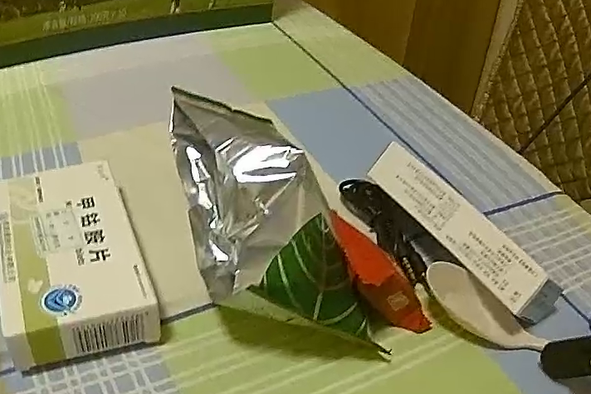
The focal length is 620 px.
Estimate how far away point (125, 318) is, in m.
0.271
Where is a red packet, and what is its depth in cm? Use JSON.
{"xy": [377, 275], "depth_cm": 27.5}
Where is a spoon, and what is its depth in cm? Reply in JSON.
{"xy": [456, 290], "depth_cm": 30.0}
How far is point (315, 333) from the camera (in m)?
0.299
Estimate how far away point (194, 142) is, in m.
0.342
